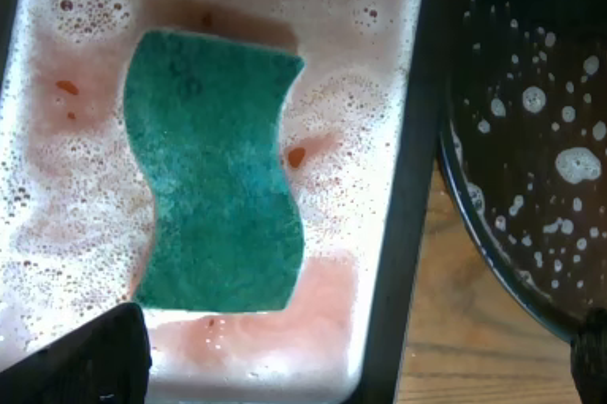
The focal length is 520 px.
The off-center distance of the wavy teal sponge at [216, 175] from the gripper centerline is 61mm left.
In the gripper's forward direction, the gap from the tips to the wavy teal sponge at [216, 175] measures 119mm.
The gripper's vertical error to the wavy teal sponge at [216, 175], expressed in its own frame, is 32mm down.
